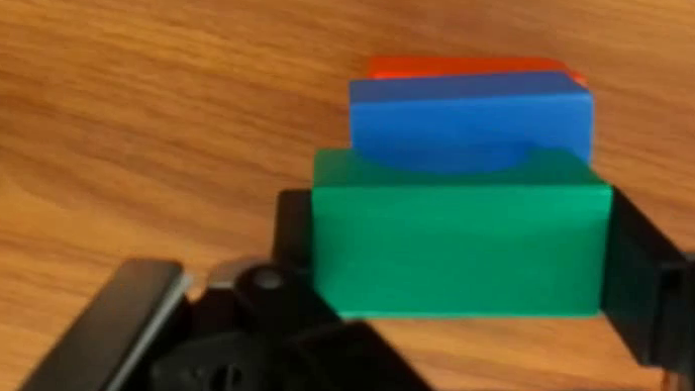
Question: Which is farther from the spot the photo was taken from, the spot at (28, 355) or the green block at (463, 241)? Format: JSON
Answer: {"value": "spot at (28, 355)"}

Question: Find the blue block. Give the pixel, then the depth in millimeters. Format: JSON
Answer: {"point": [472, 114], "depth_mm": 171}

